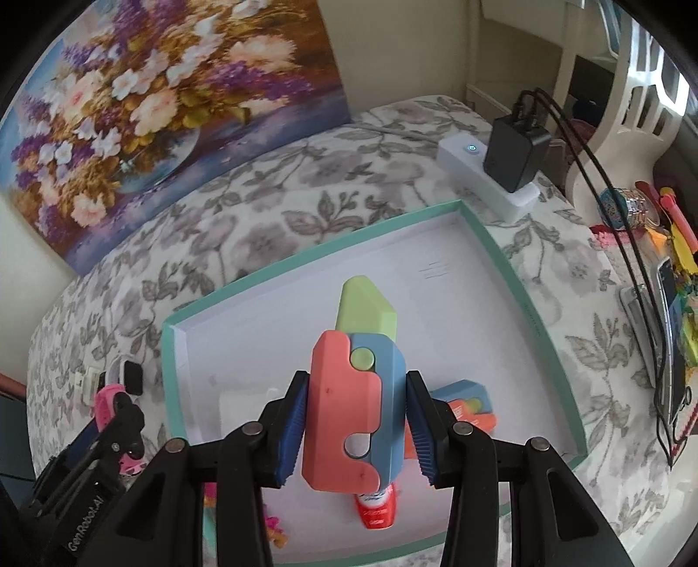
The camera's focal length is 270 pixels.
Query: What's the depth of the black charger located at (512,151) in this frame? Round it. Write numbers in words.
Result: seventeen centimetres
Query: Distance from camera to the toy knife located at (356,405): does it exceed 19 centimetres?
Result: nope
Query: Which sits closer to the camera, the white power strip located at (484,179) or the orange-and-blue toy located at (469,403), in this frame?
Result: the orange-and-blue toy
Query: Estimate depth: the red-capped tube located at (376,507). Round it. Write numbers in words.
Result: fourteen centimetres
Query: what is distance of point (430,190) to the camera
Round it. Write numbers in words.
Result: twenty-five centimetres
Query: Does point (131,359) sit beyond the 41 centimetres mark from the camera?
Result: nope
Query: For the log: distance between the black charger located at (512,151) and the white power strip located at (484,179)? Round it. Write numbers in words.
Result: five centimetres
